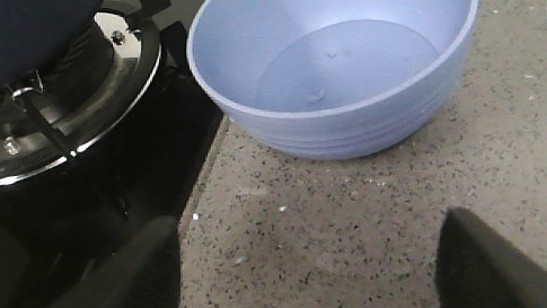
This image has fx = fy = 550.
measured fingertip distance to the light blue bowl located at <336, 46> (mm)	243
